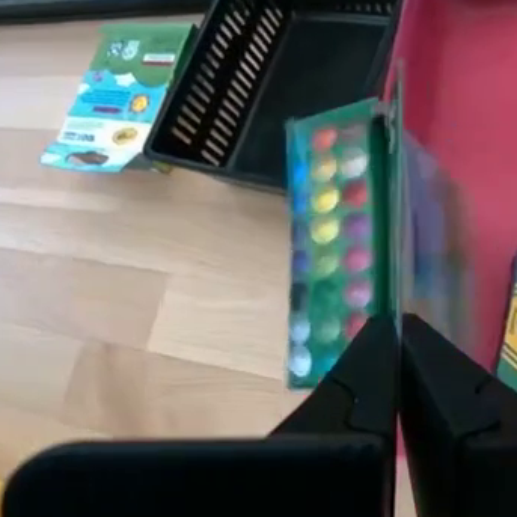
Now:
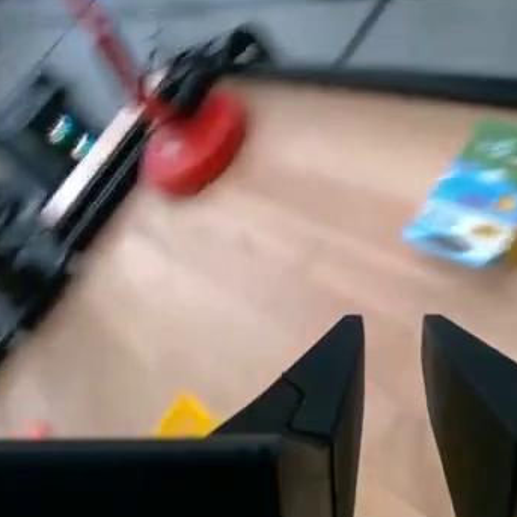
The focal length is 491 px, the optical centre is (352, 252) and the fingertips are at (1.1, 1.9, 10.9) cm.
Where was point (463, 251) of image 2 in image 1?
[106, 161]
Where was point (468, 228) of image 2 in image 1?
[108, 137]
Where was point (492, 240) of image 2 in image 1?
[131, 142]
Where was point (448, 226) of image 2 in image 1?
[89, 140]
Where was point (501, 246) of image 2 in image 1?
[140, 146]
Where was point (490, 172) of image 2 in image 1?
[120, 77]
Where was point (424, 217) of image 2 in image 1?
[64, 137]
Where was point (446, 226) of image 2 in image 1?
[88, 141]
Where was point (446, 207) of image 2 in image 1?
[84, 121]
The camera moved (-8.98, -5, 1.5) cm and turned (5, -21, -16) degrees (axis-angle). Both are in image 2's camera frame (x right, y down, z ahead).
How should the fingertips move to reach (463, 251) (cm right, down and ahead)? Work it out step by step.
Same point in image 1: (106, 161)
Lens distortion: small
Without the rotation = (106, 161) rotated by (-5, 21, 16) degrees = (328, 177)
Shift in x = 328 − 463 = -135 px
Pixels from centre = 328 − 352 = -24 px
Depth = (focal length × move right − pixels from centre × move ahead) ÷ shift = (491 × (-8.98) − (-24) × 1.5) ÷ (-135) = (-4409.18 − (-36)) ÷ (-135) = -4373.18 ÷ (-135) = 32.4 cm
Right of the camera = (x − centre x) × depth ÷ focal length = (463 − 352) × 32.4 ÷ 491 = 7.3 cm
Down from the camera = (y − centre y) × depth ÷ focal length = (251 − 252) × 32.4 ÷ 491 = -0.1 cm
Offset = (right, down, depth) − fingertips = (7.3, -0.1, 32.4) − (1.1, 1.9, 10.9) = (6.2, -2.0, 21.5) cm
Is that point where the fingertips would close? no
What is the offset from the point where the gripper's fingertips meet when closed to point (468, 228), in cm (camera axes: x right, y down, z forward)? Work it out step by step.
Same point in image 1: (108, 137)
Lens distortion: small
Without the rotation = (108, 137) rotated by (-5, 21, 16) degrees = (336, 157)
Shift in x = 336 − 468 = -132 px
Pixels from centre = 336 − 352 = -16 px
Depth = (focal length × move right − pixels from centre × move ahead) ÷ shift = (491 × (-8.98) − (-16) × 1.5) ÷ (-132) = (-4409.18 − (-24)) ÷ (-132) = -4385.18 ÷ (-132) = 33.2 cm
Right of the camera = (x − centre x) × depth ÷ focal length = (468 − 352) × 33.2 ÷ 491 = 7.8 cm
Down from the camera = (y − centre y) × depth ÷ focal length = (228 − 252) × 33.2 ÷ 491 = -1.6 cm
Offset = (right, down, depth) − fingertips = (7.8, -1.6, 33.2) − (1.1, 1.9, 10.9) = (6.7, -3.5, 22.3) cm
Is that point where the fingertips would close? no
